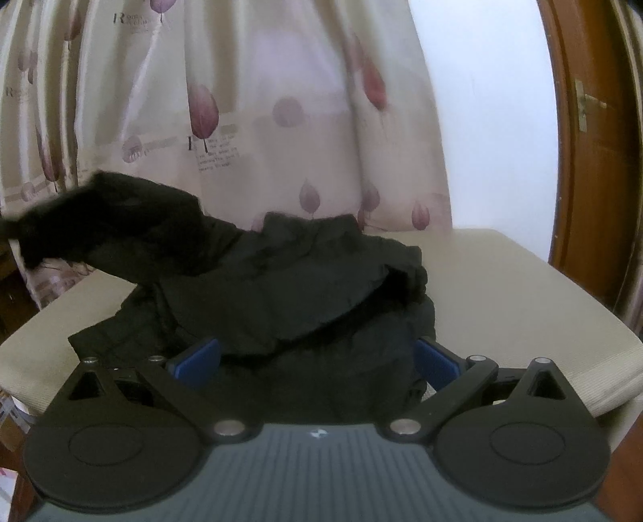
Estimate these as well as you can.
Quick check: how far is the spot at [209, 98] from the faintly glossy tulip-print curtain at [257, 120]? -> 5.3 inches.
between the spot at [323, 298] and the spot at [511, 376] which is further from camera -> The spot at [323, 298].
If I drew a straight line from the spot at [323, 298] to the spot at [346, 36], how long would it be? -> 23.6 inches.
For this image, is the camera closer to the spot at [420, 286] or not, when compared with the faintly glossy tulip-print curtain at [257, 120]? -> Yep.
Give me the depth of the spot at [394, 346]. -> 12.3 inches.
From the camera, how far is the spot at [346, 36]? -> 20.7 inches.
